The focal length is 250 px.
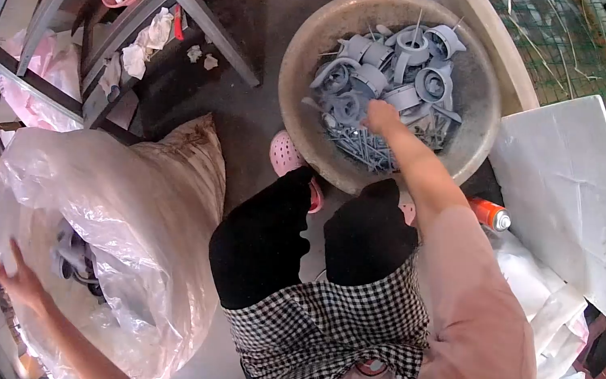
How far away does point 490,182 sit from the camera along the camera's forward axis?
0.635 metres

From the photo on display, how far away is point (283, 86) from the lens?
56.5cm

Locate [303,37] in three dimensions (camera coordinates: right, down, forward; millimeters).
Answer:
(-6, -384, 546)

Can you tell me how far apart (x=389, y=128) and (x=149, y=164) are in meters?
0.558

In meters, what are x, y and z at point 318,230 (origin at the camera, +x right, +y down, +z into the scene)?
(0.039, 0.106, 0.636)

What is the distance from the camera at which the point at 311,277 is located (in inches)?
23.63

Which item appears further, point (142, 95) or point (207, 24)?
point (142, 95)

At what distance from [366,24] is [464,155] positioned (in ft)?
1.512

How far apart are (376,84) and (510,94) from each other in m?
0.353

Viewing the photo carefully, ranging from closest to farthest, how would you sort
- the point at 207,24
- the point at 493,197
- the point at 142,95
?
the point at 207,24 < the point at 493,197 < the point at 142,95

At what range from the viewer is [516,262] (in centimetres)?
41.7

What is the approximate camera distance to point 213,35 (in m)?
0.506

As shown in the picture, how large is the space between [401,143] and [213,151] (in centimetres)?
61.0

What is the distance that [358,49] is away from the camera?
1.902ft

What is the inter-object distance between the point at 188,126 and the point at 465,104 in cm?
89.7

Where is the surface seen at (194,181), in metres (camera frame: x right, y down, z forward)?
(-0.308, -0.022, 0.656)

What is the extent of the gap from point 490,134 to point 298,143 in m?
0.484

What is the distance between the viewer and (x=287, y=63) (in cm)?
55.3

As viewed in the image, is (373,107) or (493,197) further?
(493,197)

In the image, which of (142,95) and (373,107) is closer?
(373,107)

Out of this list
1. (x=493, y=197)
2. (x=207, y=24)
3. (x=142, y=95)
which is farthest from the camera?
(x=142, y=95)

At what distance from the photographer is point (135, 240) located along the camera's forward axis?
0.372 meters

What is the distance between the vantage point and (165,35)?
0.435 metres
